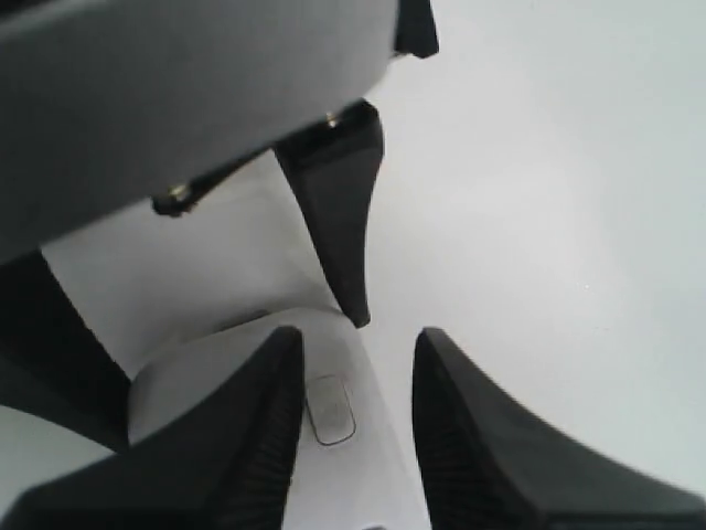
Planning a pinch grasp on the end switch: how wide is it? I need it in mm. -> 12 mm.
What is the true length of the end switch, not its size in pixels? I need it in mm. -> 18 mm.
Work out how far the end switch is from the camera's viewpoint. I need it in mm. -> 156 mm.
